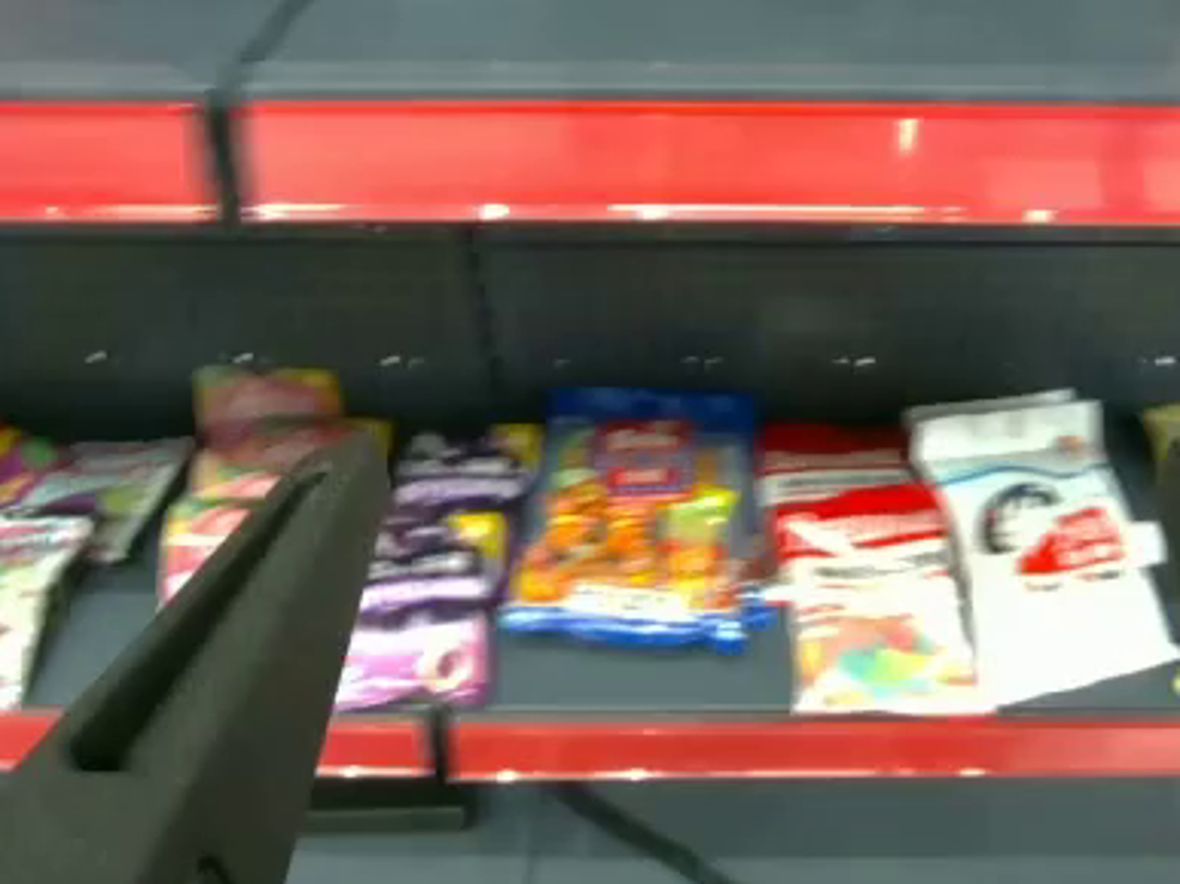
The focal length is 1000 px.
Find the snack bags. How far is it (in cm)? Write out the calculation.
Location: (641, 513)
Opposite edges: (534, 512), (757, 524)
Span in the image = √((757 − 534)² + (524 − 512)²) = 223 px
Actual span ≈ 15.8 cm
Distance from the camera = focal length × actual span ÷ span in the image = 1000 × 15.8 ÷ 223 = 70.9 cm
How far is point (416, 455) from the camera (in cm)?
76.9
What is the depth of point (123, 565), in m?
0.723
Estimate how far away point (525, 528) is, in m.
0.713
